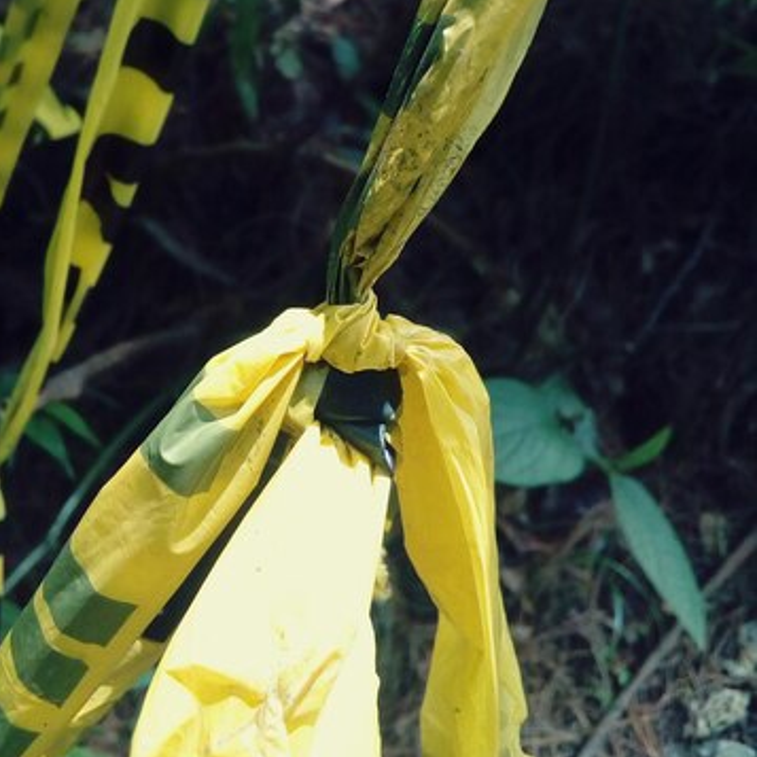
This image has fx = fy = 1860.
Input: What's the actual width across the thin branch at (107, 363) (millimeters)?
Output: 11 mm.
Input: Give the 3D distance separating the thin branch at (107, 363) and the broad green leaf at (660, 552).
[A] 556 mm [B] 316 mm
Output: B
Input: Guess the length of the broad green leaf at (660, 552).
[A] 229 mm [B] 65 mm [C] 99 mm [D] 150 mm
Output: C
